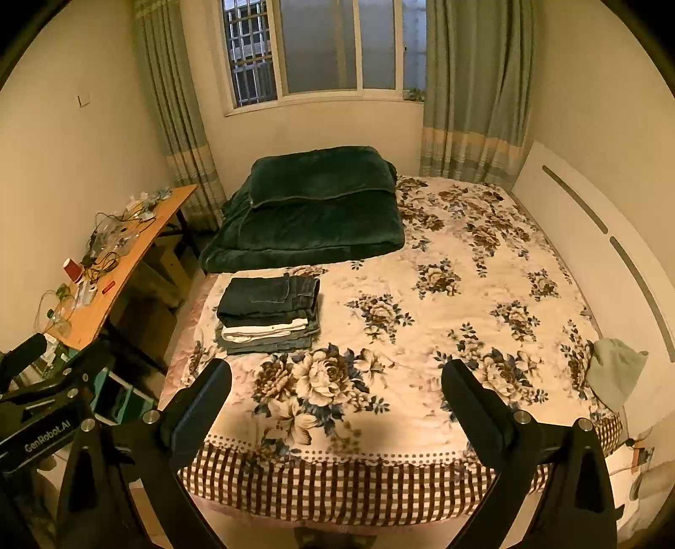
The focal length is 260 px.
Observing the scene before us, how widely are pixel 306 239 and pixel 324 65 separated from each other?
131.6 centimetres

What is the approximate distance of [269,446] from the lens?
582 mm

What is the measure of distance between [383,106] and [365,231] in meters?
1.070

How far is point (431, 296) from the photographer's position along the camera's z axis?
2.958 feet

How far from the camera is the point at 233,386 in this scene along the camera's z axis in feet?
2.309

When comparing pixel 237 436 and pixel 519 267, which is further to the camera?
pixel 519 267

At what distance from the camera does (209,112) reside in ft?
4.593

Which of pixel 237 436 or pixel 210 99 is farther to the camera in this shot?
pixel 210 99

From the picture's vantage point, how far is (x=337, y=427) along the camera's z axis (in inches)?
24.32

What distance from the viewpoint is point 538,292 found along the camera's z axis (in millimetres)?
878

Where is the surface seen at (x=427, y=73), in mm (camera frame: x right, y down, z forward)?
(554, -1291, 1097)

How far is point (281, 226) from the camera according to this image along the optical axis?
103.1 centimetres

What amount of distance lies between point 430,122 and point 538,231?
96.7cm

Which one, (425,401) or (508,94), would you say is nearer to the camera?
(425,401)

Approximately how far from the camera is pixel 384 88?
1.370m

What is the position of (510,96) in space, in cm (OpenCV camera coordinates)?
(113.8, -123.7, 104.6)

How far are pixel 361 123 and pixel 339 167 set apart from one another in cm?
71.4

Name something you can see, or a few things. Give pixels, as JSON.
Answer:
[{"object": "pale cloth", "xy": [616, 371]}]
